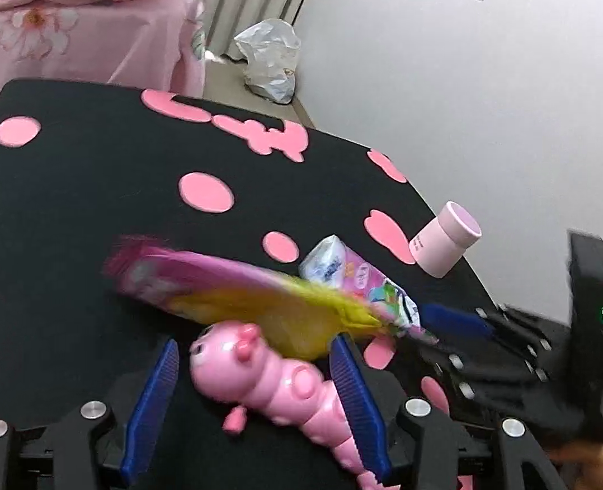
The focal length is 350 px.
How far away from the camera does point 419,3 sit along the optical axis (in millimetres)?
935

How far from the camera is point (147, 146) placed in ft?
0.834

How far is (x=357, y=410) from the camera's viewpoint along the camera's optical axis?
88 mm

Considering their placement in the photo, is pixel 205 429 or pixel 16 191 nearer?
pixel 205 429

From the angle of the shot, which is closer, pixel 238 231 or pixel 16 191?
pixel 16 191

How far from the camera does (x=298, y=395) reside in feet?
0.477

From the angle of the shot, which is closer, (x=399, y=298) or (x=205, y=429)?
(x=205, y=429)

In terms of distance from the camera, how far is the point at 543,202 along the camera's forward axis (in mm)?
621

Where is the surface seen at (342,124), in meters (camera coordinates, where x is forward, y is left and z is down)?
(1.369, -0.179, -0.501)

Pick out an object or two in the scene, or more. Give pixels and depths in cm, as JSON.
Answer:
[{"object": "pink caterpillar toy", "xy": [283, 395], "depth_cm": 14.3}, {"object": "white plastic bag", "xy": [269, 57], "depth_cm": 155.4}, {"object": "magenta-and-yellow wrapper", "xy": [255, 295], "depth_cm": 14.3}, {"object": "pink cup", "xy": [445, 244], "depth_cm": 32.4}, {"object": "white-and-pink wrapper", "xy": [359, 278], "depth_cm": 24.2}]

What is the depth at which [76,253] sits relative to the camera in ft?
0.522

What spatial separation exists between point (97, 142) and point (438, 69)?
100.5 cm

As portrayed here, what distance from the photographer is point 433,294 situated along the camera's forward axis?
1.053 feet

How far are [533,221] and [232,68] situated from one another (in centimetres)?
183.5

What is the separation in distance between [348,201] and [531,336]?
0.727 feet

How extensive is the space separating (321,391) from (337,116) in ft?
4.628

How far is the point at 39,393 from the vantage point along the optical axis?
103mm

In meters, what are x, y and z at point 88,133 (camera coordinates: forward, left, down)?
(0.229, 0.168, -0.093)
